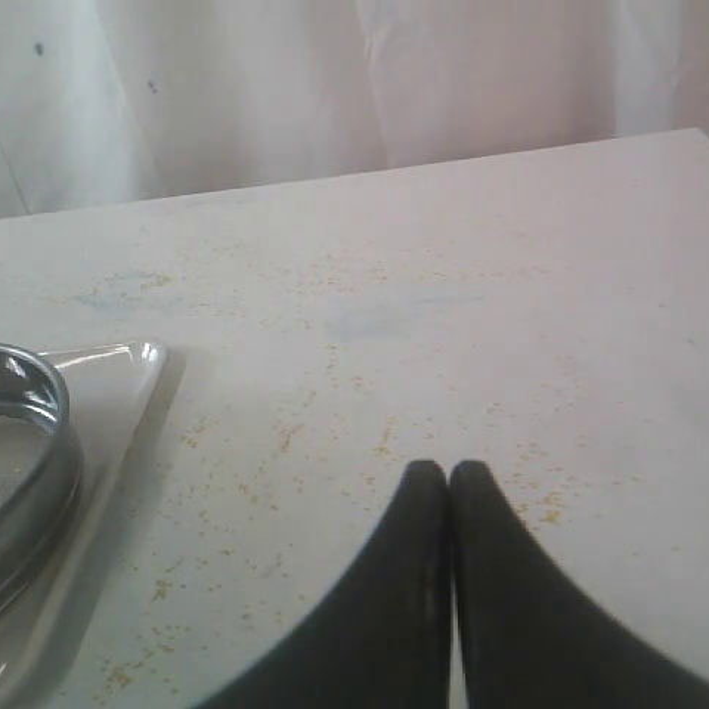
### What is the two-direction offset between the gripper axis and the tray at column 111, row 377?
19.6 centimeters to the left / 11.5 centimeters down

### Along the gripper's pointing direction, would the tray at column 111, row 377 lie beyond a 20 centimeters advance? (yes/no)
yes

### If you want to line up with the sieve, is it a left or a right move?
left

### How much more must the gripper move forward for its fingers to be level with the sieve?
around 13.8 centimeters

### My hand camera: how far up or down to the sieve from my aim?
10.5 centimeters down

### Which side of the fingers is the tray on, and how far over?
19.6 centimeters to the left

